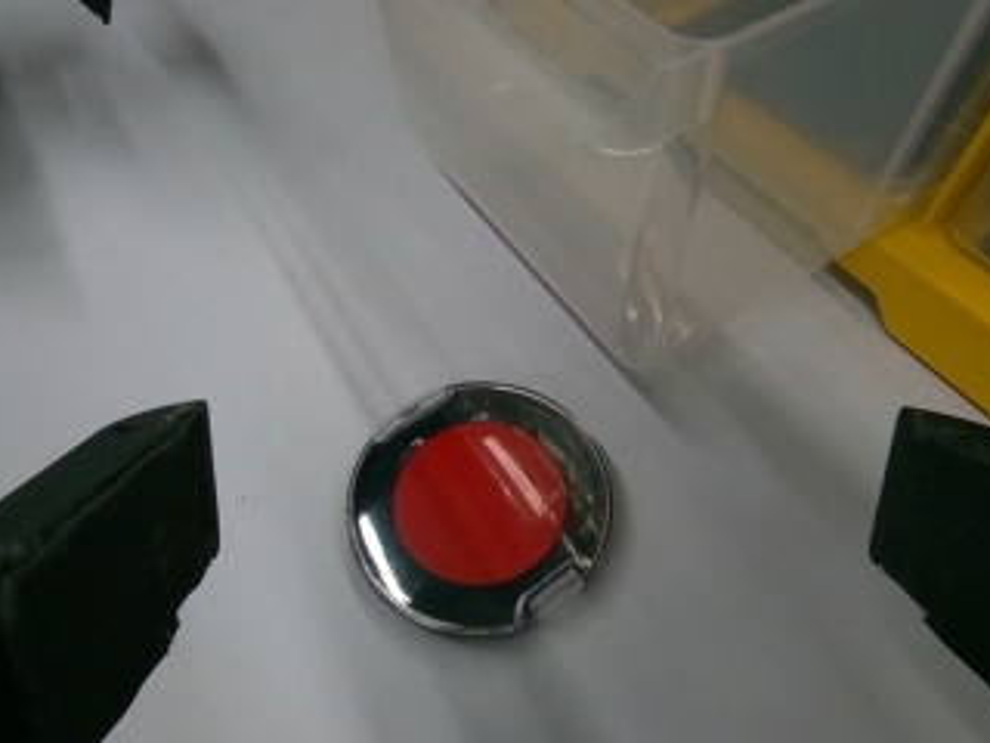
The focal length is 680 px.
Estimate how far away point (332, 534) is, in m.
0.162
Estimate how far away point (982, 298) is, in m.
0.159
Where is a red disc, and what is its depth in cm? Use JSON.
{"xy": [477, 487], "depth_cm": 15.8}
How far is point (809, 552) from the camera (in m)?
0.153
